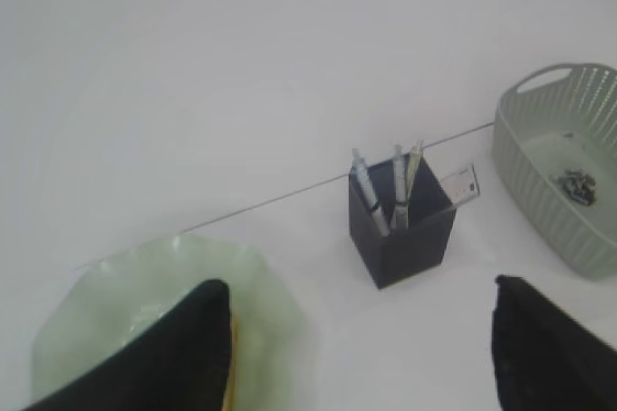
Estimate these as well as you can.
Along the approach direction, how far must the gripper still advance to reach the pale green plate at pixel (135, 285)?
0.327 m
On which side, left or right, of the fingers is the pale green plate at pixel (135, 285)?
Left
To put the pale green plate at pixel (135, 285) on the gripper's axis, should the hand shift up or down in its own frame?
Down
